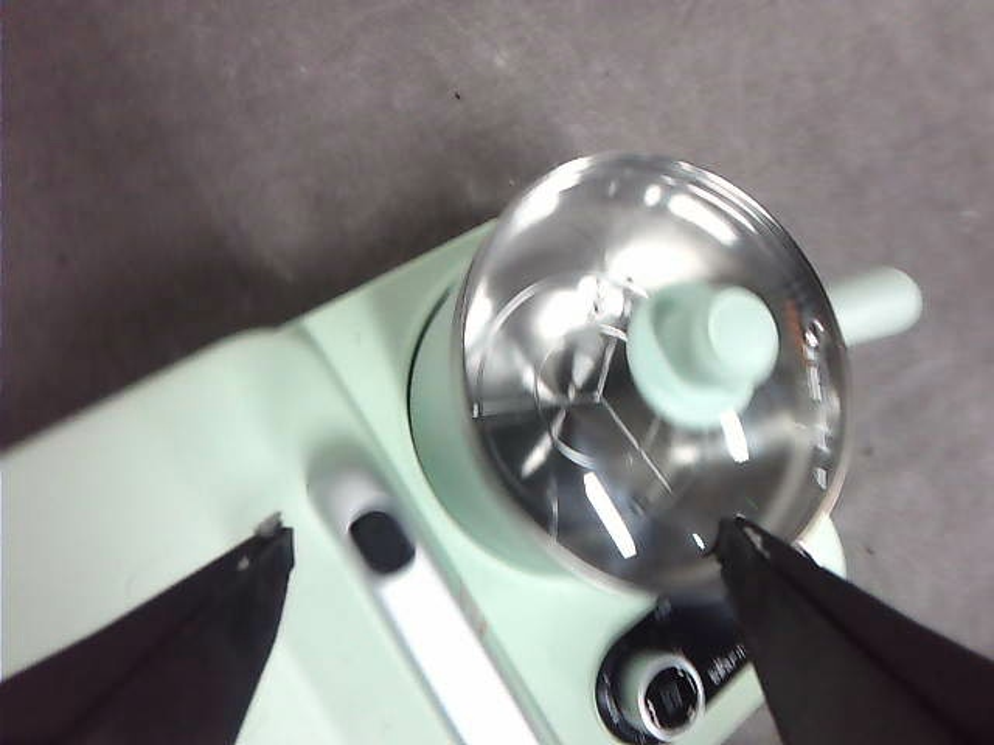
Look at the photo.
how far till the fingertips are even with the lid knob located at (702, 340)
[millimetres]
98 mm
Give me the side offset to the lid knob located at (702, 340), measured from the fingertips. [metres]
right: 0.058 m
